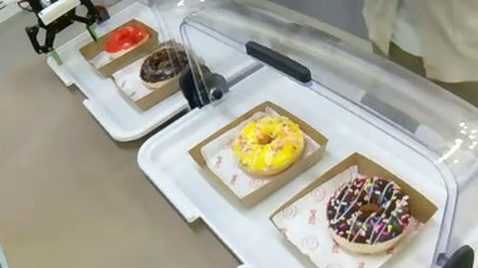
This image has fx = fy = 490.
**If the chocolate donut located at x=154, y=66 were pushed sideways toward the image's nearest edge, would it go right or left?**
left

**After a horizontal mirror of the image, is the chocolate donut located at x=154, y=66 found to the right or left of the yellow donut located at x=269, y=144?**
right

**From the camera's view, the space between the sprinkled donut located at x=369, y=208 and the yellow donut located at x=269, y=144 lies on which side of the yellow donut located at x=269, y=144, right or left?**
right

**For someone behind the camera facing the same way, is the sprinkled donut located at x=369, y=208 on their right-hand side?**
yes

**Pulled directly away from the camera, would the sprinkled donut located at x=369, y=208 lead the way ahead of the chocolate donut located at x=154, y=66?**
no

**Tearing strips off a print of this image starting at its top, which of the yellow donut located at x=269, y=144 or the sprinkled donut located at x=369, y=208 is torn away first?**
the yellow donut

